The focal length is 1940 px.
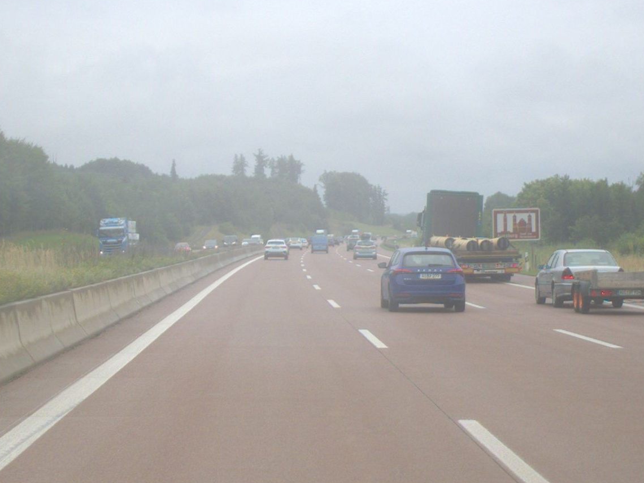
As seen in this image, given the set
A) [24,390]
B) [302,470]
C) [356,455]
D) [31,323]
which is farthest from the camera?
[31,323]

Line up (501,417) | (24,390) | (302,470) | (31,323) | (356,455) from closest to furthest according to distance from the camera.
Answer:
1. (302,470)
2. (356,455)
3. (501,417)
4. (24,390)
5. (31,323)

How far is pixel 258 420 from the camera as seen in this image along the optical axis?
55.8 ft

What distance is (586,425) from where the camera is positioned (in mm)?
16657

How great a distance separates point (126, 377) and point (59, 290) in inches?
172

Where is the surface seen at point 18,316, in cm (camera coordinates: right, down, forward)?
(-351, 86, 2233)

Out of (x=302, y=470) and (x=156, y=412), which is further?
(x=156, y=412)

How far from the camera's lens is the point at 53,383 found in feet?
69.8

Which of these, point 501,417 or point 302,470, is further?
point 501,417

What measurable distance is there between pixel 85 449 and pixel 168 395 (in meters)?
5.09

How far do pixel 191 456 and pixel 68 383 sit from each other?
7619mm

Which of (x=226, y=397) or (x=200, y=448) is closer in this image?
(x=200, y=448)

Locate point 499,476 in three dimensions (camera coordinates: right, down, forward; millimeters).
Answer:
(1169, 1534, 12724)

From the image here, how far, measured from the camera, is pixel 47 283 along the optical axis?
26425 millimetres

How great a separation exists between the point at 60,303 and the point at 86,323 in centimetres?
318

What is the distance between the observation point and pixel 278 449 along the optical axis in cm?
1457

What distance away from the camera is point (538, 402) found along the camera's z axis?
19.0 m

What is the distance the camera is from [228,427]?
16.1 metres

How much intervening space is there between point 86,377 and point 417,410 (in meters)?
5.64

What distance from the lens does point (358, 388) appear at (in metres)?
20.7

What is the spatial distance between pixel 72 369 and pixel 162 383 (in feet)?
8.27

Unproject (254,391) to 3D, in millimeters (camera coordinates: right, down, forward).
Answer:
(-703, 1557, 20198)

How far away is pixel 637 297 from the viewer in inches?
1607
